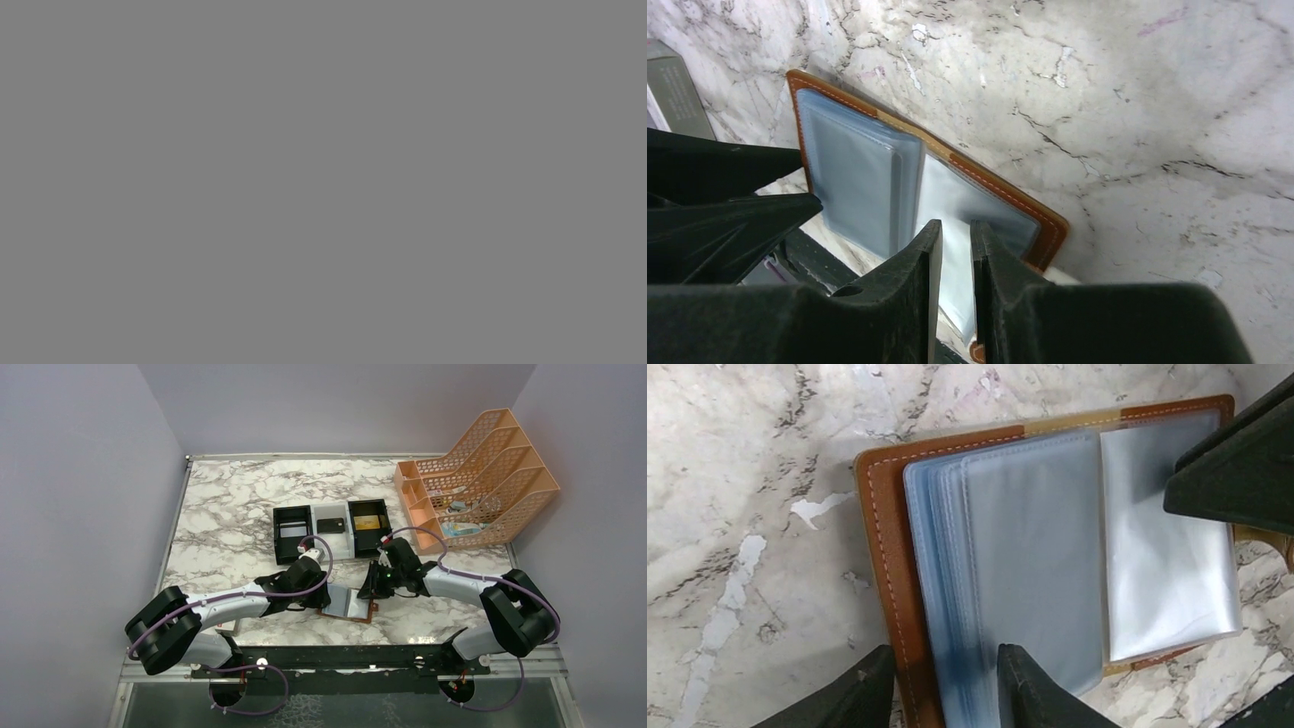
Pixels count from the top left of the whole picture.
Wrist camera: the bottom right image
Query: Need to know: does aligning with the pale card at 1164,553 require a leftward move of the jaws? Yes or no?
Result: no
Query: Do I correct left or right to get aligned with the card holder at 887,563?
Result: left
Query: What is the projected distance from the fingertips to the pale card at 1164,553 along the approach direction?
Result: 5.2 cm
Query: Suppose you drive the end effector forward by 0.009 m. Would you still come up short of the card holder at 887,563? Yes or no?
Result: yes
